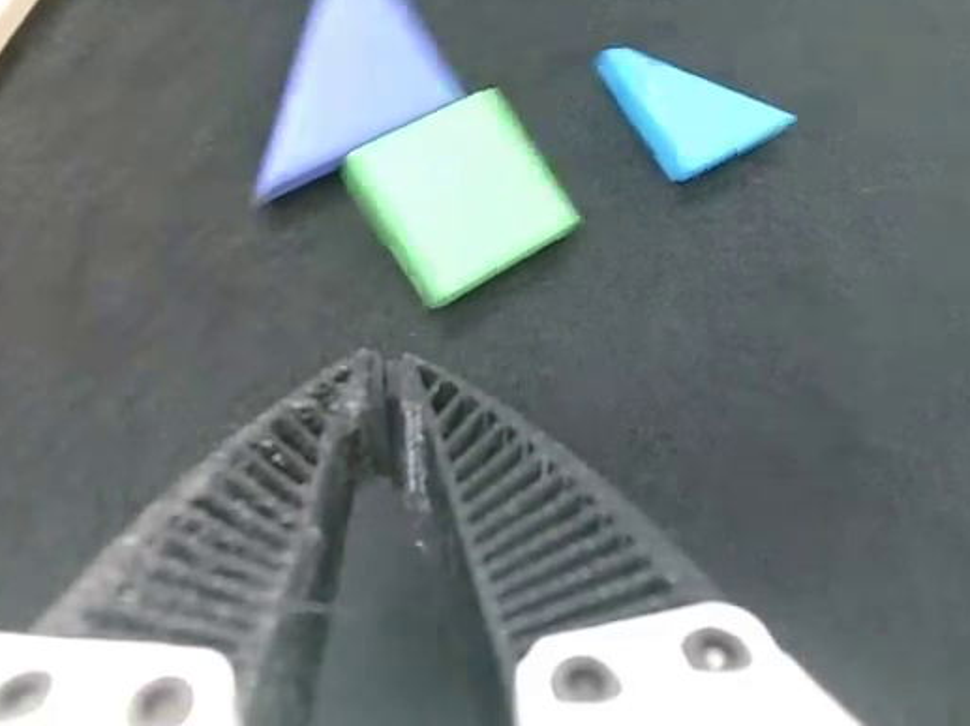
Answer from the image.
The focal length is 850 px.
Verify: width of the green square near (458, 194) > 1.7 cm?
yes
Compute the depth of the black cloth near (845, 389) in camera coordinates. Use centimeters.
It's roughly 19.1 cm from the lens.
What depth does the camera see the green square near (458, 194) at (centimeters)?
Approximately 17.2 cm.
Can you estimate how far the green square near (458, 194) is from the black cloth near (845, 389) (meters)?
They're about 0.098 m apart.
